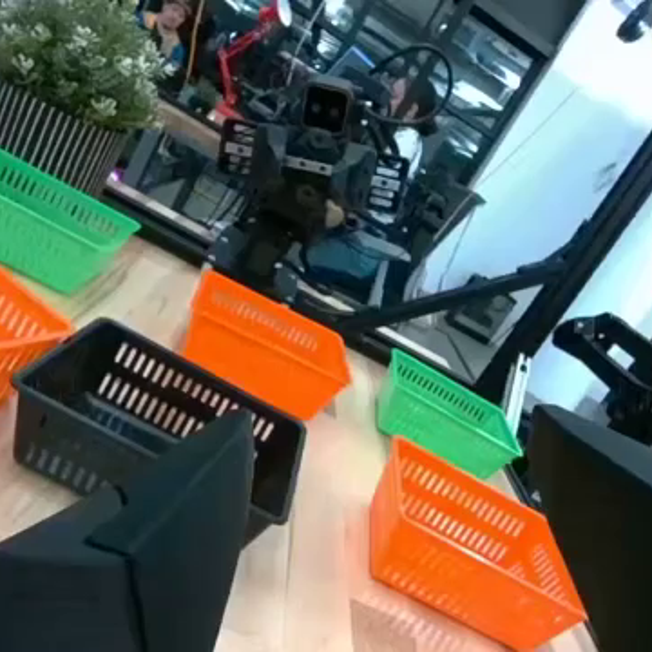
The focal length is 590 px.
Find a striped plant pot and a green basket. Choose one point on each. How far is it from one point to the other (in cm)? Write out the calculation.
Striped plant pot: pixel (55, 142), depth ≈ 56.8 cm
Green basket: pixel (35, 223), depth ≈ 47.5 cm
Offset in the image plane ≈ 10.1 cm
Depth offset = 56.8 − 47.5 = 9.3 cm
Straight-line distance = √(offset in the image plane² + depth offset²) = √(10.1² + 9.3²) = 13.7 cm
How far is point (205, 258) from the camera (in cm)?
75.0
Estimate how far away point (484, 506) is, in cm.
48.4
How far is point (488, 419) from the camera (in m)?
0.67
